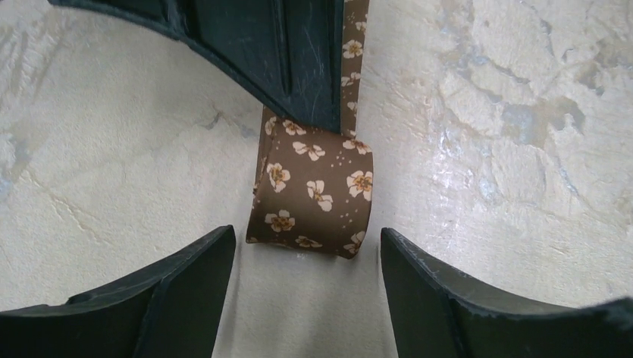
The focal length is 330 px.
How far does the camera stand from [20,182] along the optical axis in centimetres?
17.2

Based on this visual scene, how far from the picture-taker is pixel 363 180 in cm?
13.0

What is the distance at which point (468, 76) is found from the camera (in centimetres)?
18.8

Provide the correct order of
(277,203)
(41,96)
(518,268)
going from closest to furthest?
1. (277,203)
2. (518,268)
3. (41,96)

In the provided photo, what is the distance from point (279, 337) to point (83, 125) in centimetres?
15.4

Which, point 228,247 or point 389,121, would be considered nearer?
point 228,247

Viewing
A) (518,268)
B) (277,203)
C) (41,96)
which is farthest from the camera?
(41,96)

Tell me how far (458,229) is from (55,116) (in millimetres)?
225

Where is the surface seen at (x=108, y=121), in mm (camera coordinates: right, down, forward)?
(-114, -31, 181)

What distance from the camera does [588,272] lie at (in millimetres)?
159

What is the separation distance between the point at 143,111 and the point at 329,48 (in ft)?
0.376

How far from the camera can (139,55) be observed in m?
0.192

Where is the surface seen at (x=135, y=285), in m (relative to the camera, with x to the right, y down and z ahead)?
(-0.046, 0.027, 0.084)

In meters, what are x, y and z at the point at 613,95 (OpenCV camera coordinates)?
(0.172, -0.048, 0.184)

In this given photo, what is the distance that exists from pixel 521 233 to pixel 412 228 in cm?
5.6

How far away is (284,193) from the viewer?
127 mm

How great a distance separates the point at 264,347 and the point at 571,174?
0.597ft

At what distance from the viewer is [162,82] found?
0.615 feet

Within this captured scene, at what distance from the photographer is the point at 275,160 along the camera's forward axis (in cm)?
12.9

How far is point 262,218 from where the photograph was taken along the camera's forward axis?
0.429 ft

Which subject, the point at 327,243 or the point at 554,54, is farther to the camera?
the point at 554,54

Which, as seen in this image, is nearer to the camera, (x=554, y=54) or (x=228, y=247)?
(x=228, y=247)
